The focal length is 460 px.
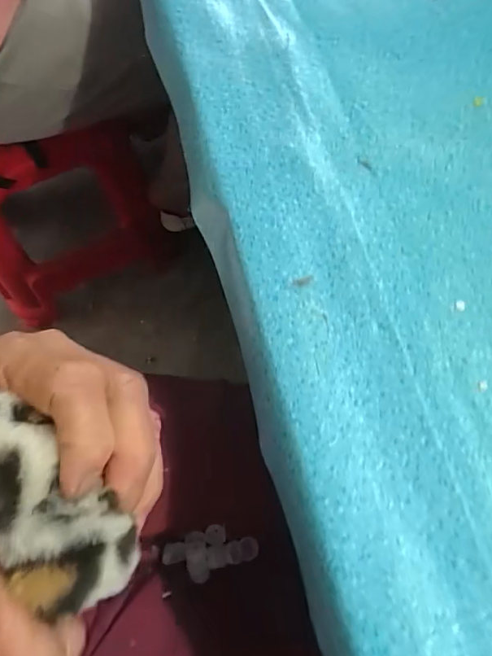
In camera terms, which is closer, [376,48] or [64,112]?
[376,48]

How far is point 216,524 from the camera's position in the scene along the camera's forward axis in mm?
385

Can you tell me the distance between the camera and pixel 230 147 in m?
0.284

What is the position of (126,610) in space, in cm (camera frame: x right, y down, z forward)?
(-8.5, 19.9, 34.1)

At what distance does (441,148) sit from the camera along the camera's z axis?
0.950 ft

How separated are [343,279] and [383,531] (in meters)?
0.123

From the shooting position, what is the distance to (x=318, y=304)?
0.253 meters

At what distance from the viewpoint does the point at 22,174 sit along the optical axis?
663mm

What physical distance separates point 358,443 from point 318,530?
0.043m

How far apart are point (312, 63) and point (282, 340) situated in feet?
0.628

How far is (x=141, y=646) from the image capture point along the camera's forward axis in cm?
33.3

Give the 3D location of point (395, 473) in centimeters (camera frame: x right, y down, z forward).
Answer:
(7.0, 6.8, 23.1)

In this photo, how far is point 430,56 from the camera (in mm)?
311

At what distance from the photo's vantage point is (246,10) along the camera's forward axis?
315mm

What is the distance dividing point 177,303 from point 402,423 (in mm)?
834

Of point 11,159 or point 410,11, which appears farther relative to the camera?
point 11,159

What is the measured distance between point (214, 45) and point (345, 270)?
0.190 meters

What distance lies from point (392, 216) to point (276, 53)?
14.0cm

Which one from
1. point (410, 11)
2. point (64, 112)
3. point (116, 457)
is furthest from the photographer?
point (64, 112)

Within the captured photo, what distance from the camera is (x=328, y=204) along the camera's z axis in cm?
26.8

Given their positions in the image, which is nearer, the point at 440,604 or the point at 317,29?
the point at 440,604

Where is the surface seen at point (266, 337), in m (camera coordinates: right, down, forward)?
(0.010, 0.004, 0.250)

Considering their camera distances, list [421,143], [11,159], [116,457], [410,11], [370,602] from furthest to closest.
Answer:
[11,159] > [410,11] > [421,143] > [370,602] > [116,457]
